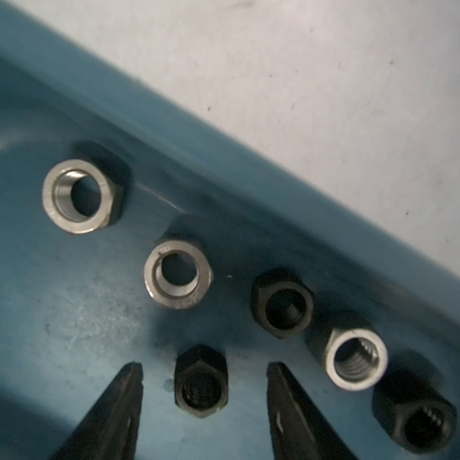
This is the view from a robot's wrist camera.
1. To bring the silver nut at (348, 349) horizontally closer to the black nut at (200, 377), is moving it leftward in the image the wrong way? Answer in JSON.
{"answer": "no"}
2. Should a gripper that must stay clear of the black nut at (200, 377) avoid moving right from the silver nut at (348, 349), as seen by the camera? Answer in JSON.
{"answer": "no"}
